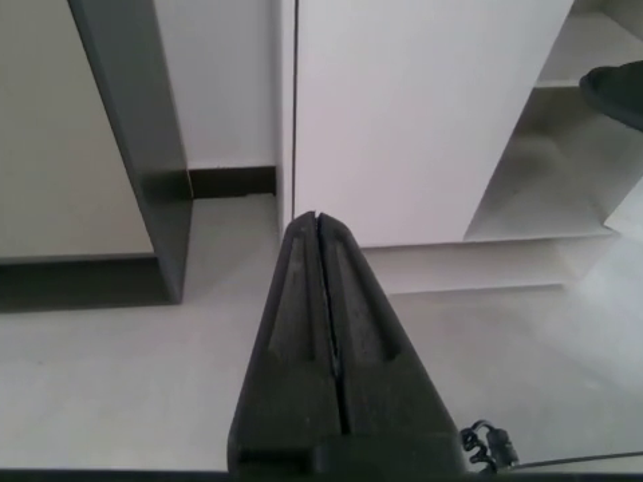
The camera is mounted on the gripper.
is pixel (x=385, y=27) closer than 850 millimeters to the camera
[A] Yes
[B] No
[A]
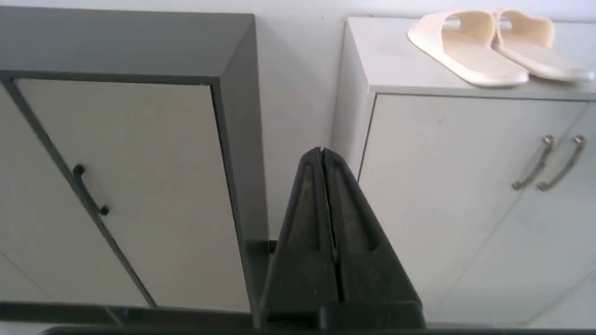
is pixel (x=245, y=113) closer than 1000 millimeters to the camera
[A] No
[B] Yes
[B]
